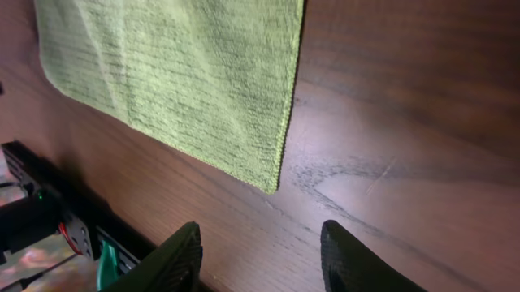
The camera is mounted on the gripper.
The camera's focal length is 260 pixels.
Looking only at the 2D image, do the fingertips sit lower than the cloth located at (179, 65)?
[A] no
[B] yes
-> [B] yes
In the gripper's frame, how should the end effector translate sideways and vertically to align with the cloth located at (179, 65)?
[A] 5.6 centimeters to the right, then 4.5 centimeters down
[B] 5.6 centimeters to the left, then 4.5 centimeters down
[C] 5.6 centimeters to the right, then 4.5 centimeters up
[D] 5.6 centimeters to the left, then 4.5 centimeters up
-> [D] 5.6 centimeters to the left, then 4.5 centimeters up
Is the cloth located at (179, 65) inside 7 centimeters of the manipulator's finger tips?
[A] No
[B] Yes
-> [A] No
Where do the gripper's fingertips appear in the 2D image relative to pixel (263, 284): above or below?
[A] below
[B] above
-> [B] above
